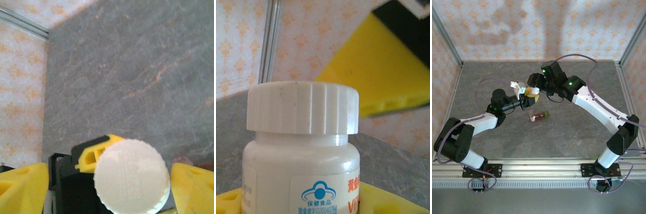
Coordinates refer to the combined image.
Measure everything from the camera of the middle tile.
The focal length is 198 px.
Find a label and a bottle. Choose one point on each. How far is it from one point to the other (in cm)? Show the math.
Label: pixel (322, 201), depth ≈ 5.5 cm
Bottle: pixel (300, 165), depth ≈ 5.4 cm
Offset across the image ≈ 1.2 cm
Depth offset = 5.5 - 5.4 = 0.1 cm
Total distance = sqrt(offset across the image^2 + depth offset^2) = sqrt(1.2^2 + 0.1^2) = 1.2 cm
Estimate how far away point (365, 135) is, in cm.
64.5
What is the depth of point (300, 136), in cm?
5.7
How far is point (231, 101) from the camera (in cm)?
65.7
